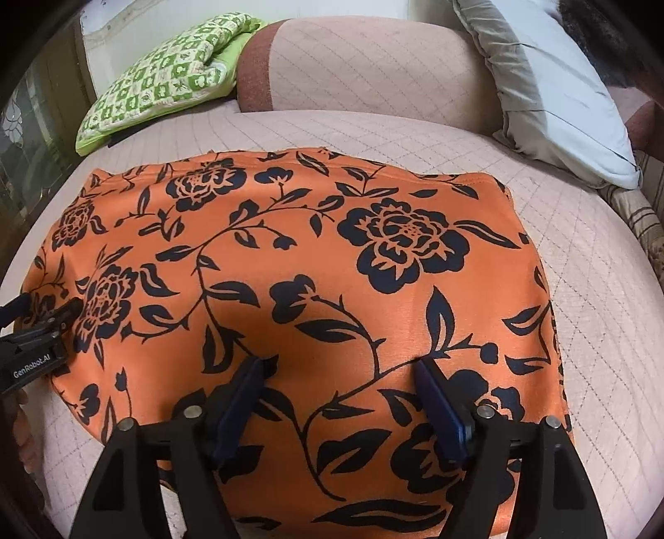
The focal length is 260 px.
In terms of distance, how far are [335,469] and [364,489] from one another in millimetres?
15

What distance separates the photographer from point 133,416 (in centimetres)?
8.7

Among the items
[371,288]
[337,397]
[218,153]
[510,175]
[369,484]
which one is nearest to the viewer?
[369,484]

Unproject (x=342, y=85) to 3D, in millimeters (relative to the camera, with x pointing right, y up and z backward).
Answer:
(12, 366, -340)

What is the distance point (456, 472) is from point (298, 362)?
0.090 meters

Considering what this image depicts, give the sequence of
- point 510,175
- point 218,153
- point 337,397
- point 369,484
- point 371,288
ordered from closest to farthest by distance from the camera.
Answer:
point 369,484 → point 337,397 → point 371,288 → point 218,153 → point 510,175

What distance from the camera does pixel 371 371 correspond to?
11.3cm

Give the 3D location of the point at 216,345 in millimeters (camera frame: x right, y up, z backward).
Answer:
(-59, -27, -116)

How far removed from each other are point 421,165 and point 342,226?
153 mm

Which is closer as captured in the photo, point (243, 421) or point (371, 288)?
point (243, 421)

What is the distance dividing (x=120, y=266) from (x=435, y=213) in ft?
0.763

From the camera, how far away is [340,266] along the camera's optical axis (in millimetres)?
140

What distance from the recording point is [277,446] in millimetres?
92

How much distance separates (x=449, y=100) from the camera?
12.46 inches

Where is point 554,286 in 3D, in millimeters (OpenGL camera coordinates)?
(188, 5, -159)

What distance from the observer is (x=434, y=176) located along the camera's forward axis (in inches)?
7.67

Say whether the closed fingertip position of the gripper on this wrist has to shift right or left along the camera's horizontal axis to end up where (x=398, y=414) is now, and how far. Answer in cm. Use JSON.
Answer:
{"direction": "right", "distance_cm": 2.7}

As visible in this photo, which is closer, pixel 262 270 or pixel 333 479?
pixel 333 479

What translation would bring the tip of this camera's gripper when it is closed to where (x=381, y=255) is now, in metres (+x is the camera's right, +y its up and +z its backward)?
(0.025, 0.057, -0.013)

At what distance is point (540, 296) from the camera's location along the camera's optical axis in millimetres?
119

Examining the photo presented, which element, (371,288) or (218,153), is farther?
(218,153)

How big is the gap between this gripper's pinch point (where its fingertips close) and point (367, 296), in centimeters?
3.8

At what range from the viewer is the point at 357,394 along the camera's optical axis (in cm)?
10.6

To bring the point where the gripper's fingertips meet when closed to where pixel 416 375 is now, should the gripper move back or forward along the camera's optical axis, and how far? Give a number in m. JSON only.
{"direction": "back", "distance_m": 0.022}

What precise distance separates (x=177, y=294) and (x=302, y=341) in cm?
8.1

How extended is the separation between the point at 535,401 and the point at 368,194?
17.1 cm

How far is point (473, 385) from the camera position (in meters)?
0.104
